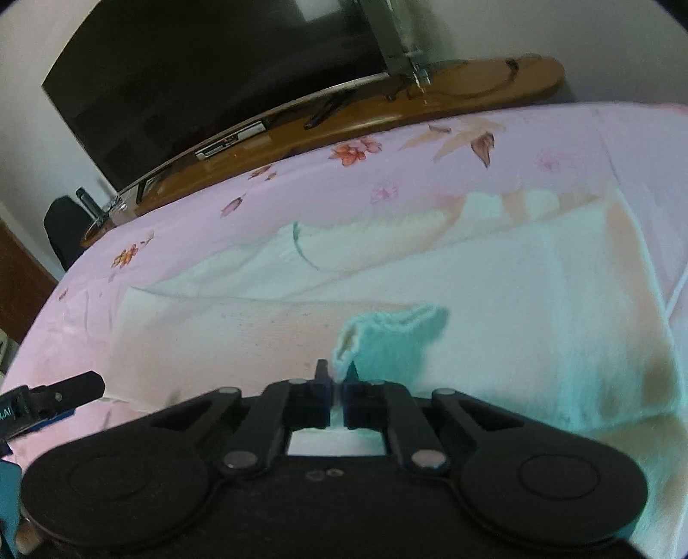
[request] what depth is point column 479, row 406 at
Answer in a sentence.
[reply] From where the picture was taken, point column 479, row 406 is about 7.9 cm away.
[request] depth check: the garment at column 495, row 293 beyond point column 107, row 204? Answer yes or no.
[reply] no
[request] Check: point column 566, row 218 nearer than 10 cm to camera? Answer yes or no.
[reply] no
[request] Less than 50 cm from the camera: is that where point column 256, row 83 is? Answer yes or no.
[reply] no
